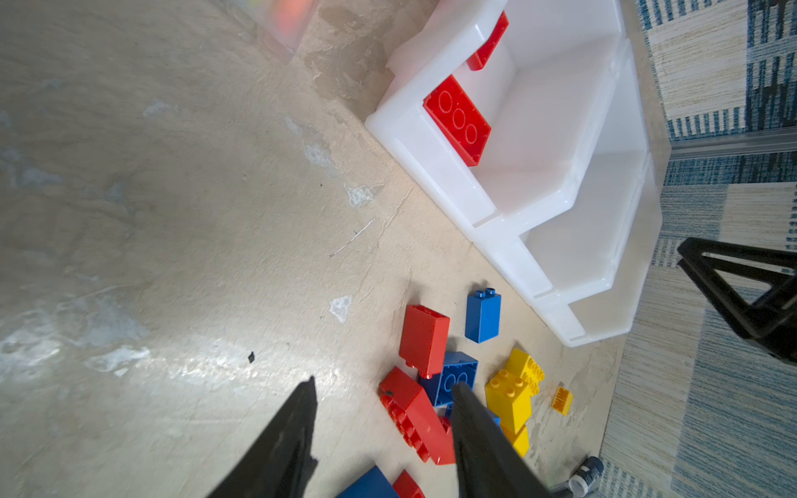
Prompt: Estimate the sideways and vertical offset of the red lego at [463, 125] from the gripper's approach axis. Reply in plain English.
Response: The in-plane displacement from the gripper axis to the red lego at [463, 125] amounts to 6.0 cm right and 6.7 cm up.

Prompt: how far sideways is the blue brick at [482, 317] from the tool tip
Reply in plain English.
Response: Laterally, the blue brick at [482, 317] lies away from the gripper tips by 9.4 cm right.

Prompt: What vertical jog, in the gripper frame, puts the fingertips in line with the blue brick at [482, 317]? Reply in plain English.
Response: The up/down move of the end effector in its own frame that lines it up with the blue brick at [482, 317] is 8.4 cm down.

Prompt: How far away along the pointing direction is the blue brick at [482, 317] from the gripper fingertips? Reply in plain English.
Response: Measured along the approach axis, the fingertips are short of the blue brick at [482, 317] by 13.5 cm.

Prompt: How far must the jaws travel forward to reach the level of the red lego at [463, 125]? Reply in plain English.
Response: Ignoring sideways offset, the red lego at [463, 125] is ahead of the fingertips along the gripper's axis by 14.8 cm.

